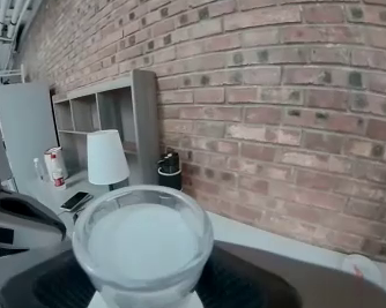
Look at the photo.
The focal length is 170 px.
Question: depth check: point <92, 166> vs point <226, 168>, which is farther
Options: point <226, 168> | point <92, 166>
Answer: point <226, 168>

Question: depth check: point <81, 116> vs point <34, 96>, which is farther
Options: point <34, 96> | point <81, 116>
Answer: point <34, 96>

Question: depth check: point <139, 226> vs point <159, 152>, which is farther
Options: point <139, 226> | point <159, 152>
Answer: point <159, 152>

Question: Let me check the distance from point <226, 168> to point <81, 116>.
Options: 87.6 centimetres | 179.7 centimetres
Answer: 87.6 centimetres

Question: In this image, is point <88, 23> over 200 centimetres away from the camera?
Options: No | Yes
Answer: No

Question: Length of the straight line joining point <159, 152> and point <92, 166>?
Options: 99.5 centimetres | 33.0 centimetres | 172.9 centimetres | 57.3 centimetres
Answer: 33.0 centimetres

